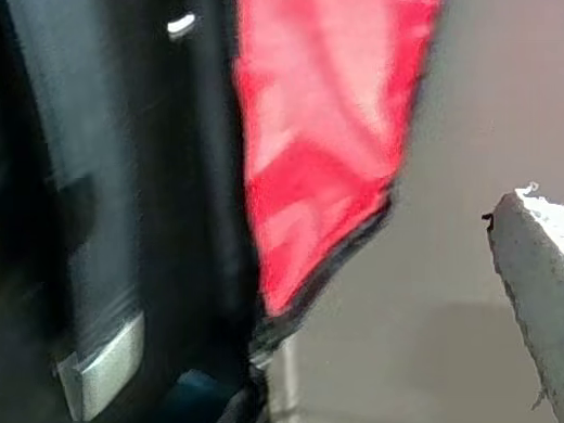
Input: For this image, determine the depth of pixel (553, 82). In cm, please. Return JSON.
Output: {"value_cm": 42.6}
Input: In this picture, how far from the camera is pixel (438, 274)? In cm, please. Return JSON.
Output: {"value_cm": 50.8}
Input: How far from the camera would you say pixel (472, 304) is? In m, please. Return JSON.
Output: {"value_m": 0.507}
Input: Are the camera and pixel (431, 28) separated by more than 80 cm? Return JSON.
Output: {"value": false}
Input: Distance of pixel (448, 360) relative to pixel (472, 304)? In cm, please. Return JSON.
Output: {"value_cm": 5.5}
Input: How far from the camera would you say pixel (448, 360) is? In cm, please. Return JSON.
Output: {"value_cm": 53.6}
